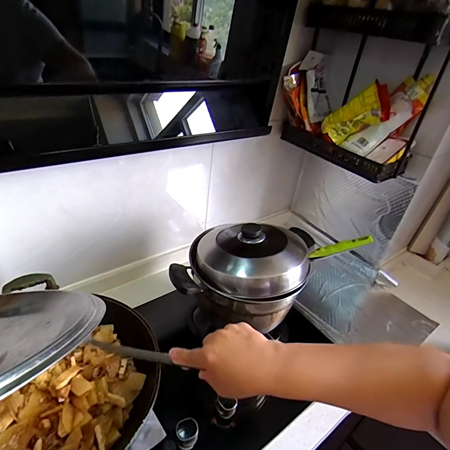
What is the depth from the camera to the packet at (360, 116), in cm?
82.0
